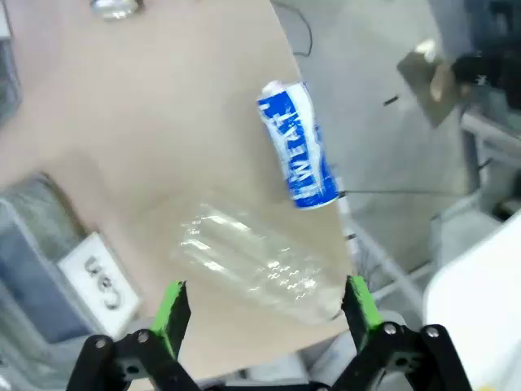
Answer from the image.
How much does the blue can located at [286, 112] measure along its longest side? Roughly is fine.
around 5 inches
